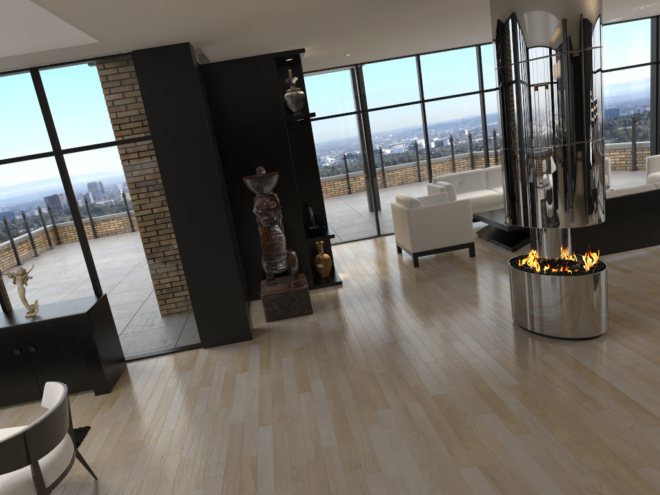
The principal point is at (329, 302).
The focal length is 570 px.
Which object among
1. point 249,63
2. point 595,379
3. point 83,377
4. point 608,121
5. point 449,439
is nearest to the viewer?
point 449,439

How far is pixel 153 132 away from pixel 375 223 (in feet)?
16.8

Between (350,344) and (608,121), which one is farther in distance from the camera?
(608,121)

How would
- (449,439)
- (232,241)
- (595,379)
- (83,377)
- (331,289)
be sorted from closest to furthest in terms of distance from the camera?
(449,439), (595,379), (83,377), (232,241), (331,289)

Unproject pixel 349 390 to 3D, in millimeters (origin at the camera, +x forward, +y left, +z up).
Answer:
(4205, -141, -652)

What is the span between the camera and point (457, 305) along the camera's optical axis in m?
5.63

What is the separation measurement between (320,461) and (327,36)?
4.34 m

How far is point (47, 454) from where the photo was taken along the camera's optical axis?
3094mm

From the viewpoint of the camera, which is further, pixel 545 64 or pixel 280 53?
pixel 280 53

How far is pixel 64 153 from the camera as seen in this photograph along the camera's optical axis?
16.4 feet

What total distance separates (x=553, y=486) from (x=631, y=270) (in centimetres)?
378

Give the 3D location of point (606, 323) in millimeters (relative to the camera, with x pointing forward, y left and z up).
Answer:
(4377, -2130, -168)

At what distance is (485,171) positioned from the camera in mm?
9205

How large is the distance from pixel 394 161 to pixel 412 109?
86 centimetres

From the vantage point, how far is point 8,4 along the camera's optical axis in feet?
13.6

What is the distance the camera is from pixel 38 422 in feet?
9.54

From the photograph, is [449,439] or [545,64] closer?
[449,439]

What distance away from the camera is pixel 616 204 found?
5708 mm

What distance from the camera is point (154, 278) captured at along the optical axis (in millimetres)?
5449

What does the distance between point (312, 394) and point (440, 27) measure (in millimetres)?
4600

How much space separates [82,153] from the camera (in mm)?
5073

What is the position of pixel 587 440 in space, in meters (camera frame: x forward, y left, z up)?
(3.14, -1.42, -0.76)

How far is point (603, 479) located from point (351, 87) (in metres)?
7.53
